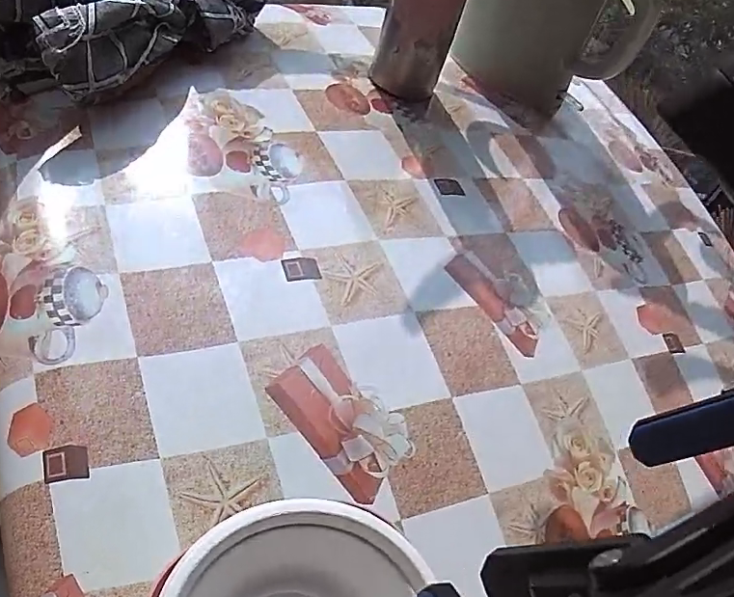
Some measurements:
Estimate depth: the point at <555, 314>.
Approximately 46.0 centimetres

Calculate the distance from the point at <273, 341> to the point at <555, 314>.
Approximately 23.1 centimetres

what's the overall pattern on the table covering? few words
checkered, white and brown squares

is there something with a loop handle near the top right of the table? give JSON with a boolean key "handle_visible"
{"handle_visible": true}

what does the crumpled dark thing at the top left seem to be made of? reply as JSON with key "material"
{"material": "fabric"}

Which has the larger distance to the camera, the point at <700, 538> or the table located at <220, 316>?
The table located at <220, 316>

